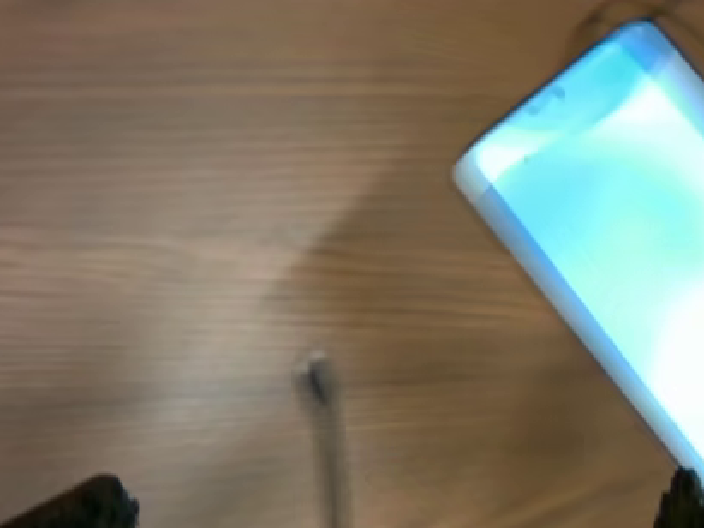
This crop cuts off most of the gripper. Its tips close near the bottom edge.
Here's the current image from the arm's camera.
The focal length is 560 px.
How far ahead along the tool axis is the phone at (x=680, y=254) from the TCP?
That'd be 3.8 inches.

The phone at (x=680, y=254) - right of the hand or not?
yes

